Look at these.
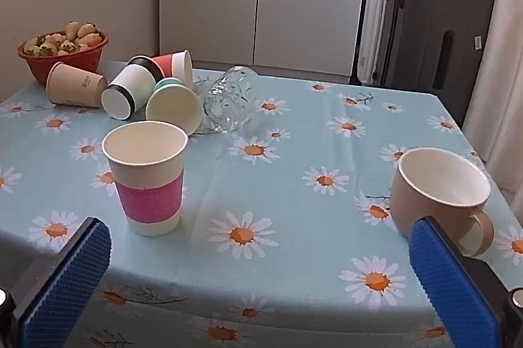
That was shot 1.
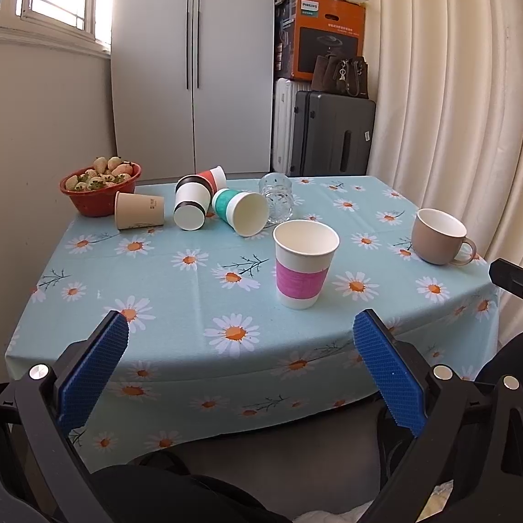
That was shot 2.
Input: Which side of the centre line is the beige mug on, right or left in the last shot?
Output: right
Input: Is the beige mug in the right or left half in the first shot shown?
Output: right
